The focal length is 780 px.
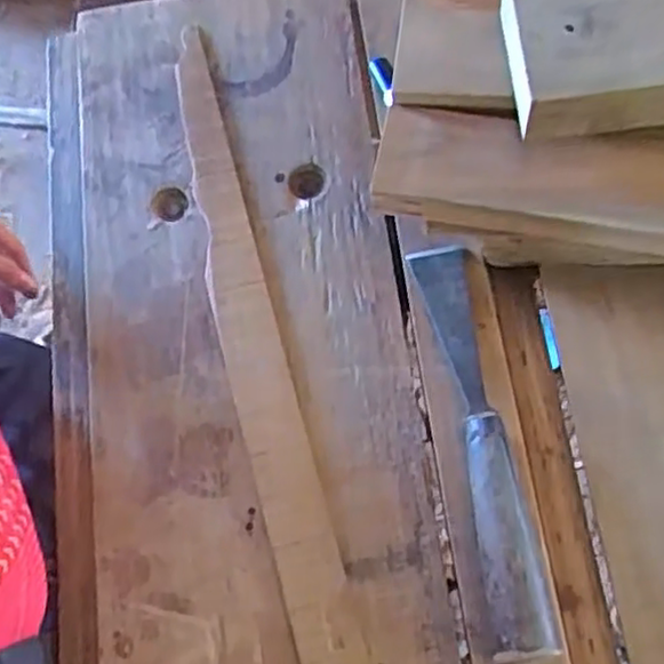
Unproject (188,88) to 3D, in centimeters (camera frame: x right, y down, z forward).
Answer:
(-10.2, -17.3, 57.7)

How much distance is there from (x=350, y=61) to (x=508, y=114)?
0.147 m

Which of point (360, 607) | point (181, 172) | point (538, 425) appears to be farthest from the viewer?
point (181, 172)

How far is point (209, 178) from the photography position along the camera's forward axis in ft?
1.793

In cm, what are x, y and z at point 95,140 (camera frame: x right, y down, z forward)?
(-16.7, -13.6, 57.7)

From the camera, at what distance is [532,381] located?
0.494m

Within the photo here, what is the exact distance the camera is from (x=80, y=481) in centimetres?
50.7

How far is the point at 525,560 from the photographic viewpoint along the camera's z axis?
40.8 cm

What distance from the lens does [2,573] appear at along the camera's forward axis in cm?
41.5

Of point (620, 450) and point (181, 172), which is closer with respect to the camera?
point (620, 450)

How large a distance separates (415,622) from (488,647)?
4.3 centimetres

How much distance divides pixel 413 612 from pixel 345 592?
0.131ft

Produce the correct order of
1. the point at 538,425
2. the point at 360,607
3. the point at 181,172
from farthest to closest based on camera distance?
the point at 181,172, the point at 538,425, the point at 360,607

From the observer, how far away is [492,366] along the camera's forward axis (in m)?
0.491

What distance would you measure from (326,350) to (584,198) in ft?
0.593

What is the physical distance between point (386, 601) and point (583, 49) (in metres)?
0.324

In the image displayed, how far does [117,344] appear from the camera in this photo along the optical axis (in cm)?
51.4

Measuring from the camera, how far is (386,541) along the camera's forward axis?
1.480ft

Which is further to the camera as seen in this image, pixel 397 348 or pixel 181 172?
pixel 181 172

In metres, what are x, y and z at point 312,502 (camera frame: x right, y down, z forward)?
(-0.011, 0.101, 0.461)

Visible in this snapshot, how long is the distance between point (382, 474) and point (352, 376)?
2.54 inches

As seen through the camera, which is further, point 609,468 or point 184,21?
point 184,21

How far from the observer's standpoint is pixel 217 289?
0.519 meters
